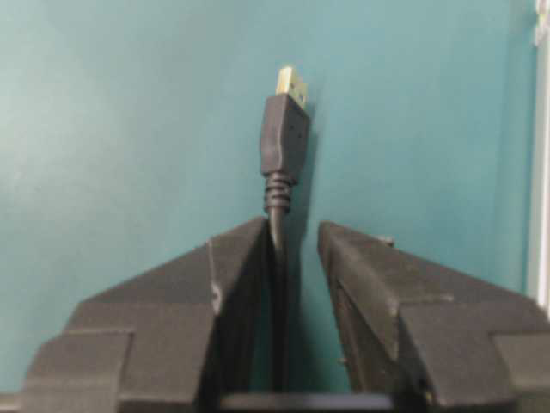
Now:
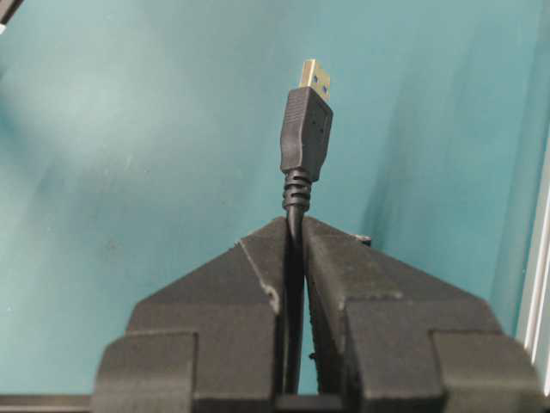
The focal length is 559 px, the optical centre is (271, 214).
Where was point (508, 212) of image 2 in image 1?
[515, 169]
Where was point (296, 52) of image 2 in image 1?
out of view
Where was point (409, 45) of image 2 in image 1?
out of view
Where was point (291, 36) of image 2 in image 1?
out of view
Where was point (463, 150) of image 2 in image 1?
[452, 94]
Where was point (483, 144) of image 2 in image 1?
[477, 85]
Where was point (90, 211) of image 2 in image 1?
out of view
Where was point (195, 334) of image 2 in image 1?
on the gripper
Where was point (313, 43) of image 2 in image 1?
out of view
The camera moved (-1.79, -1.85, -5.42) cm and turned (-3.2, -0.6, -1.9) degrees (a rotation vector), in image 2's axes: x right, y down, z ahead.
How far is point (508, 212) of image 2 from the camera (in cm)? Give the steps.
Match in image 1: (515, 169)
Lens distortion: small
With the camera's turn undone = (515, 169) rotated by (3.2, 0.6, 1.9) degrees = (525, 145)
Shift in y = 145 − 212 = -67 px
Pixels from centre = 145 − 214 = -69 px
Depth = (focal length × move down − pixels from centre × move ahead) / shift = (559 × (-1.85) − (-69) × (-5.42)) / (-67) = (-1034.15 − 373.98) / (-67) = -1408.13 / (-67) = 21.0 cm
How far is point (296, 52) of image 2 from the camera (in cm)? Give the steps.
Match in image 1: out of view, so can't triangulate
Depth ≈ 23.4 cm
